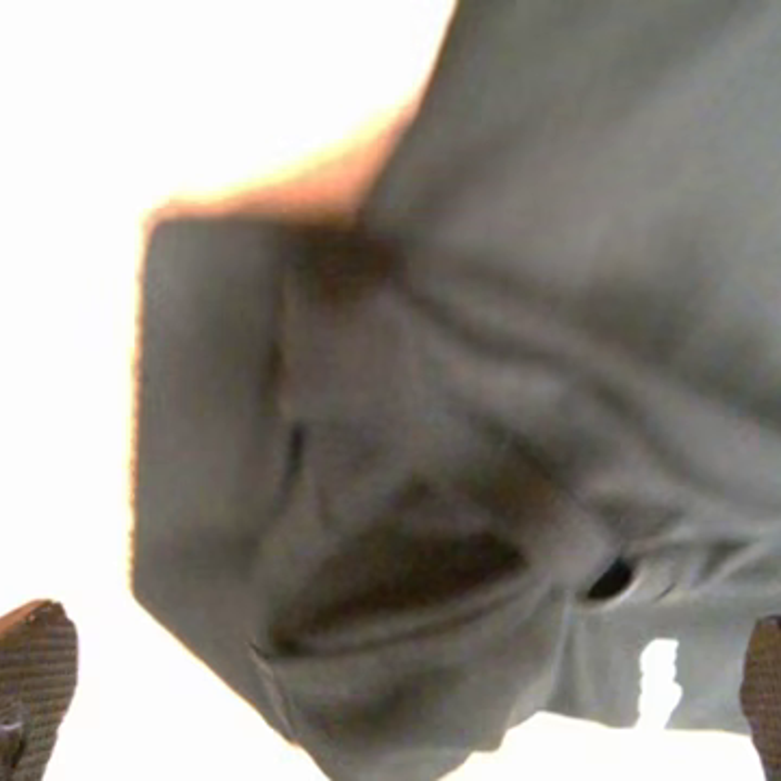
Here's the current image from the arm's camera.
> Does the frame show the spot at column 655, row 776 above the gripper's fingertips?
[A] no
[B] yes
A
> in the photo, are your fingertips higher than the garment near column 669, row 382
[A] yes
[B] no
B
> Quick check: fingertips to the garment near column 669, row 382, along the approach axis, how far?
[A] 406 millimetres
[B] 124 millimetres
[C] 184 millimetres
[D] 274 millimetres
B
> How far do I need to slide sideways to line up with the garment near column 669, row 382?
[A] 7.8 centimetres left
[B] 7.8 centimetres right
B
